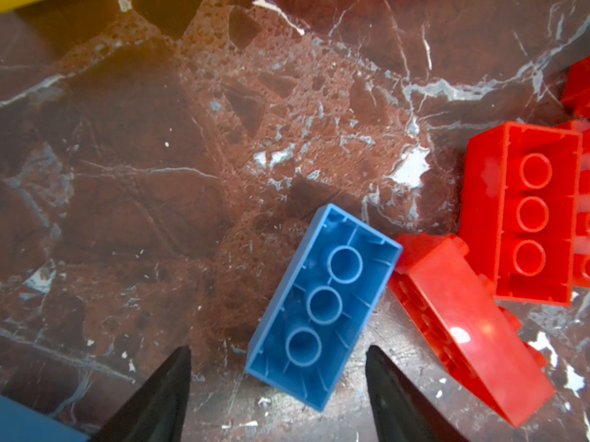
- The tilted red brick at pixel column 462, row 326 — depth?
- 8.9 cm
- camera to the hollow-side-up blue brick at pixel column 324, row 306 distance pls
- 9.4 cm
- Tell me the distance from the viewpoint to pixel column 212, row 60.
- 11.0 cm
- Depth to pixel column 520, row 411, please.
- 9.2 cm
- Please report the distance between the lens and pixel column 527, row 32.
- 13.0 cm
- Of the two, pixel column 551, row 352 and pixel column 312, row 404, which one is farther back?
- pixel column 551, row 352
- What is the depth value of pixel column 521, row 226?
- 10.3 cm
